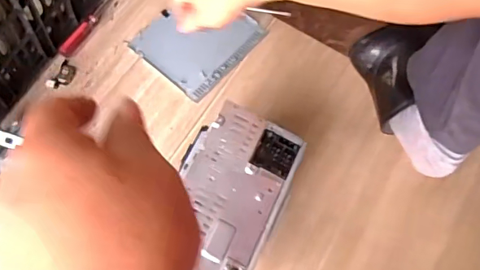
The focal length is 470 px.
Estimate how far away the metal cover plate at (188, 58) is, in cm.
77.5
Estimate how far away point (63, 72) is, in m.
0.74
